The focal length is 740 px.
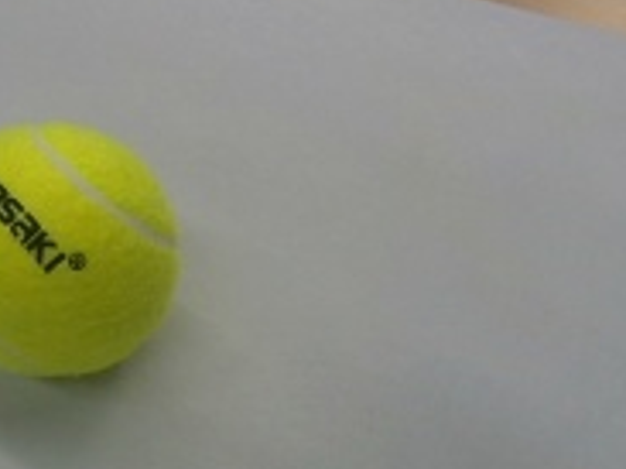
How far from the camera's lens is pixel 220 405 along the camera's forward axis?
0.20m

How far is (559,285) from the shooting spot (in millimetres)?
253

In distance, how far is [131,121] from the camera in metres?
0.29

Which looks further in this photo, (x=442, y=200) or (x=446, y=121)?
(x=446, y=121)

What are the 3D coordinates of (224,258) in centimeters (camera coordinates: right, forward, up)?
(-3.0, 24.3, -0.8)

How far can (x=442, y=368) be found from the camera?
22.2 cm

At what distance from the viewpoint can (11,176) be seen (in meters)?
0.17

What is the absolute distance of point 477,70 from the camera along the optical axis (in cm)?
34.7

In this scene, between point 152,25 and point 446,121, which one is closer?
point 446,121

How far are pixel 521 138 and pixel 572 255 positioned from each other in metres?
0.07

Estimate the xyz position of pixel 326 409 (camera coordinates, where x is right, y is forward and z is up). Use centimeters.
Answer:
(0.4, 20.5, -4.9)

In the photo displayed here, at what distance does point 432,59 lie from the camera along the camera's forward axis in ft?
1.15

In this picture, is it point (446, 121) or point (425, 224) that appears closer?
point (425, 224)

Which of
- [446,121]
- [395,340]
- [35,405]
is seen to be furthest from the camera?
[446,121]

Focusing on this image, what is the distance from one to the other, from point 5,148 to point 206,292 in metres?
0.08

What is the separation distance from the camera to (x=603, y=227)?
0.28m

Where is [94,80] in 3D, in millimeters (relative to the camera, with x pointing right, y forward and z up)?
(-92, 308, 64)

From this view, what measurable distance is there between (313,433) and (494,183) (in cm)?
13.3

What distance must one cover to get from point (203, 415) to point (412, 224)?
10.7cm

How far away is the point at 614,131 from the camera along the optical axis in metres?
0.32

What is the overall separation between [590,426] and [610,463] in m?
0.01

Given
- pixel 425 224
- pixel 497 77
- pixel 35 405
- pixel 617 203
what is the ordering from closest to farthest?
1. pixel 35 405
2. pixel 425 224
3. pixel 617 203
4. pixel 497 77
